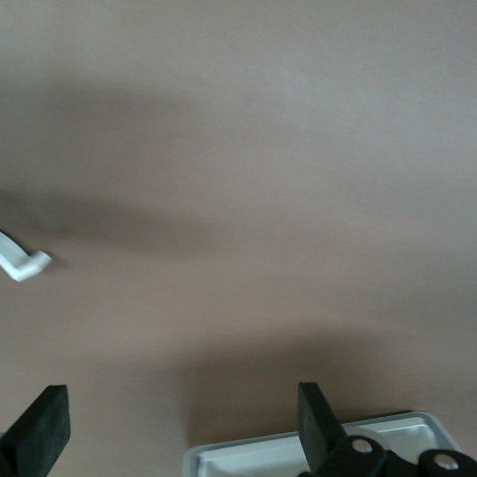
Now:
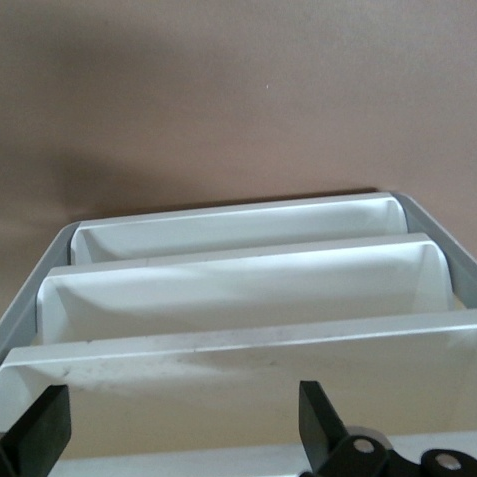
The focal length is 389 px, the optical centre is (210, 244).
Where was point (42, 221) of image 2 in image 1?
[169, 449]
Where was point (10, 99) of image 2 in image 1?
[162, 380]
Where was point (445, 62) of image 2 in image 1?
[447, 342]
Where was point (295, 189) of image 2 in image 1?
[353, 417]
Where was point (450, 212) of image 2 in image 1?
[464, 422]
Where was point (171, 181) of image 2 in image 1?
[266, 419]
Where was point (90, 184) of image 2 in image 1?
[208, 424]
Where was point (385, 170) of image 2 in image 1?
[415, 401]
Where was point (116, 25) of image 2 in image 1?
[239, 339]
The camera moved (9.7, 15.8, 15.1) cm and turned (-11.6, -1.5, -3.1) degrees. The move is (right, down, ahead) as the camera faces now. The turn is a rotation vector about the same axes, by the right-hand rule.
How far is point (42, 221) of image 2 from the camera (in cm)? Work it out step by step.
Same point in image 1: (169, 449)
Lens distortion: small
Without the rotation = (169, 449) rotated by (11.6, 1.5, 3.1) degrees = (174, 355)
Shift in y = 355 - 221 = 134 px
Pixels from centre = 355 - 244 = 111 px
Depth = (focal length · move down - pixels from centre · move ahead) / shift = (389 · 15.8 - 111 · 15.1) / 134 = (6146.2 - 1676.1) / 134 = 4470.1 / 134 = 33.4 cm
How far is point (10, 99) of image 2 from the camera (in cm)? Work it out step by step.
Same point in image 1: (162, 380)
Lens distortion: small
Without the rotation = (162, 380) rotated by (11.6, 1.5, 3.1) degrees = (169, 294)
Shift in y = 294 - 99 = 195 px
Pixels from centre = 294 - 244 = 50 px
Depth = (focal length · move down - pixels from centre · move ahead) / shift = (389 · 15.8 - 50 · 15.1) / 195 = (6146.2 - 755) / 195 = 5391.2 / 195 = 27.6 cm
